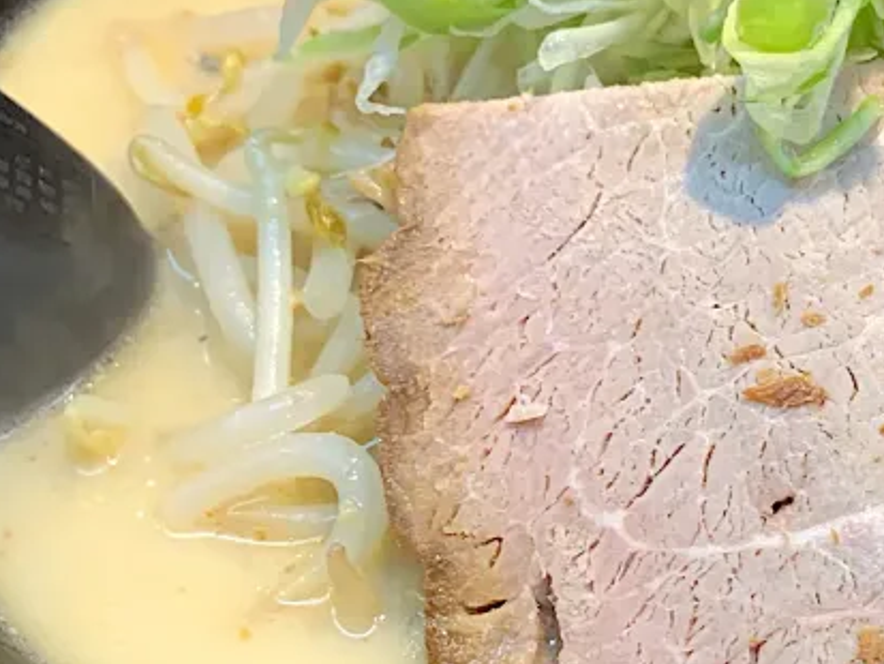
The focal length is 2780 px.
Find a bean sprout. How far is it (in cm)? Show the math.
Position in the image: (270, 275)
Edges: (262, 136), (275, 397)
Apparent size = √((275 - 262)² + (397 - 136)²) = 261 px
Physical size ≈ 3.1 cm
Depth = focal length · physical size / apparent size = 2780 · 3.1 / 261 = 33.0 cm
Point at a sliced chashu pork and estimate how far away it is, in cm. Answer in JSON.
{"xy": [812, 433], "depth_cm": 29.7}
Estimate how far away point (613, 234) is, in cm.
30.7
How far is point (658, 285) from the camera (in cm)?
30.5
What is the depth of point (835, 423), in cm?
29.7
